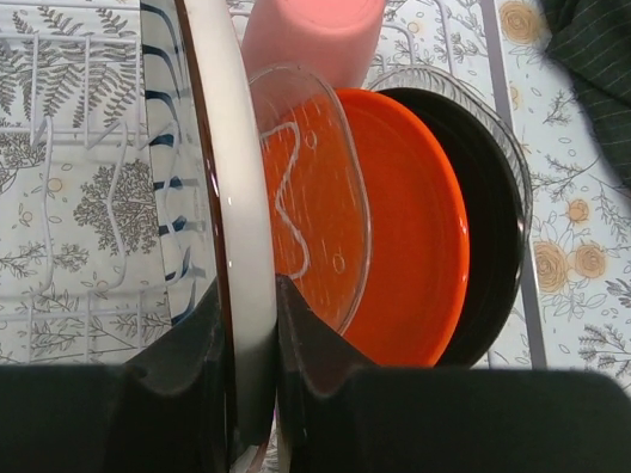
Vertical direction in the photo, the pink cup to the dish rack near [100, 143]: down.
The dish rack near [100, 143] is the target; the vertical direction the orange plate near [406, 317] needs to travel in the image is up.
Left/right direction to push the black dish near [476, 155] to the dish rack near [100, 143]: left.
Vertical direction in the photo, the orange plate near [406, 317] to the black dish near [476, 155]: up.
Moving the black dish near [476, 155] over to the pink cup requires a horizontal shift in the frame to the left.
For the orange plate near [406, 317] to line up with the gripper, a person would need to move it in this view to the left.
